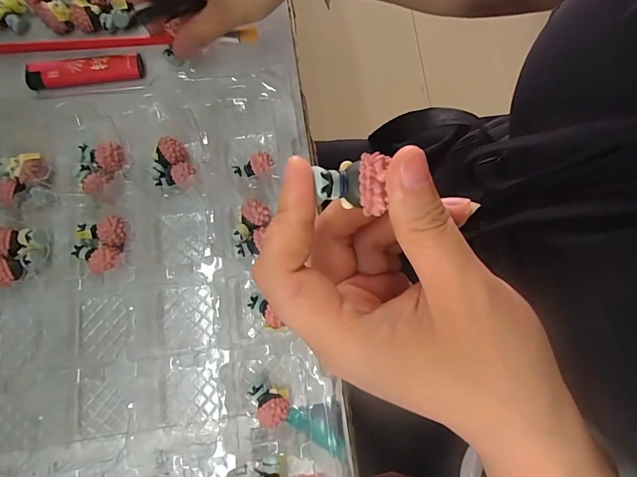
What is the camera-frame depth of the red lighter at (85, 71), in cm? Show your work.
Edge pixels: (25, 77), (144, 65)
Real span parallel to the image plane ≈ 8.7 cm
Span in pixels = √((144 − 25)² + (77 − 65)²) = 120 px
Focal length ≈ 380 px
Depth = focal length × real span ÷ span in pixels = 380 × 8.7 ÷ 120 = 27.5 cm
